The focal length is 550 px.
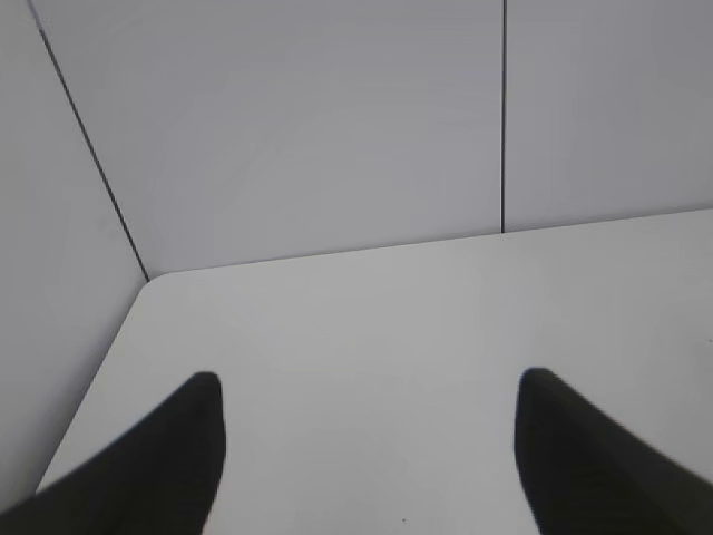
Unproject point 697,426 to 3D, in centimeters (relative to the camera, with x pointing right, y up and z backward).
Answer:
(23.1, -12.0, -37.5)

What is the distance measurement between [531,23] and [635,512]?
0.477 metres

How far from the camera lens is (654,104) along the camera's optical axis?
0.517 metres

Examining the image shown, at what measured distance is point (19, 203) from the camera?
432 mm

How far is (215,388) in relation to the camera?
0.111 metres

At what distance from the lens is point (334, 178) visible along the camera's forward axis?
1.807 feet

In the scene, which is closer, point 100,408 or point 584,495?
point 584,495

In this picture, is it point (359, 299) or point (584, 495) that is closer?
point (584, 495)

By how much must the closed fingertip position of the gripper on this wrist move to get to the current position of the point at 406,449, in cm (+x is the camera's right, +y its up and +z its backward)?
(3.2, -10.6, -26.9)

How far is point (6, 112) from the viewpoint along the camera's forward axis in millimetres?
427

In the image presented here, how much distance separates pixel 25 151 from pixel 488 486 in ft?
1.413

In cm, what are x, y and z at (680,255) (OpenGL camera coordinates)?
(30.8, -0.6, -52.7)

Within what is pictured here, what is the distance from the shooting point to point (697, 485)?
7.6 centimetres

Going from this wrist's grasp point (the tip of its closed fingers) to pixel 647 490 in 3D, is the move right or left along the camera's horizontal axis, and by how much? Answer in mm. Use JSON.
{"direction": "right", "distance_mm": 36}

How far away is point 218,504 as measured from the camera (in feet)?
1.230

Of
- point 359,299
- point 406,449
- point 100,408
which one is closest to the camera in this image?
point 406,449

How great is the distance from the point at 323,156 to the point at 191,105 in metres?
0.131

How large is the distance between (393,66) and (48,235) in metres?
0.329

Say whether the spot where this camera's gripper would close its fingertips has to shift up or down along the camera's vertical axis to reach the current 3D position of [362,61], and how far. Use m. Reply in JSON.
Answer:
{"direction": "up", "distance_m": 0.202}

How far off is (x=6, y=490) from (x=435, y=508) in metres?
0.301

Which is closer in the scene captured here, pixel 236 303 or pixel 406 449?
pixel 406 449

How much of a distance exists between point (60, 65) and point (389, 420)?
0.412m

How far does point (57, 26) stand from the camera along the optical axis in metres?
0.467

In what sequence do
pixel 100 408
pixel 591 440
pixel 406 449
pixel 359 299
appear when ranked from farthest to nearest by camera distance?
pixel 359 299, pixel 100 408, pixel 406 449, pixel 591 440

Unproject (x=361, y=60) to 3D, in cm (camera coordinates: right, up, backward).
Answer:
(0.4, 16.7, -48.8)

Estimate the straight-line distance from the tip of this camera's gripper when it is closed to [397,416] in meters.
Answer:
0.309

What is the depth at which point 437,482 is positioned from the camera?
0.366 m
